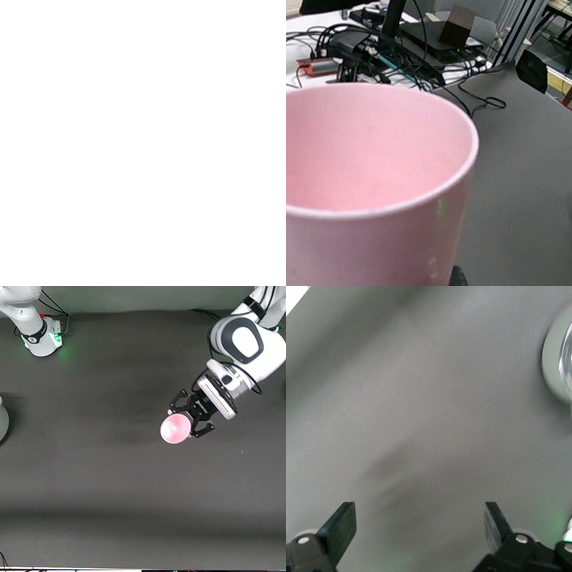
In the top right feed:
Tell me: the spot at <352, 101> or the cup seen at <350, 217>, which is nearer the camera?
cup seen at <350, 217>
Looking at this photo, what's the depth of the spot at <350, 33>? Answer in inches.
44.5
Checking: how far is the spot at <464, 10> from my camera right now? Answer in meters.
1.450
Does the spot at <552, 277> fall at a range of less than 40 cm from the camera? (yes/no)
No
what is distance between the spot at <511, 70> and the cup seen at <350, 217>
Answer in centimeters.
139.4
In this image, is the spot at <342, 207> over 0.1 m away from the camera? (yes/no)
Yes
